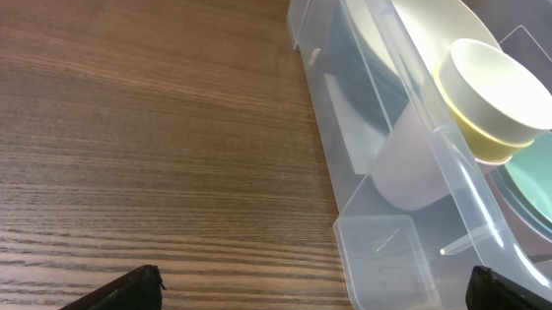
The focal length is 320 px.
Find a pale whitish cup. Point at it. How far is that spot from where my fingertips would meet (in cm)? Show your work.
Where the fingertips would meet: pixel (314, 282), depth ≈ 9.5 cm
Pale whitish cup: pixel (500, 97), depth ≈ 17.8 cm
Forward = object depth − fingertip depth = 17.8 − 9.5 = 8.3 cm
Right of the fingertips ≈ 10.3 cm
Down from the fingertips ≈ -7.4 cm
Distance = √(forward² + right² + down²) = √(8.3² + 10.3² + (-7.4)²) = 15.2 cm
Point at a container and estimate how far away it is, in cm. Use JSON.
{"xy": [412, 251], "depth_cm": 16.5}
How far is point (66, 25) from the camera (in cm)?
25.5
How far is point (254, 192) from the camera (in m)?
0.231
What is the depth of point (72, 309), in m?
0.066
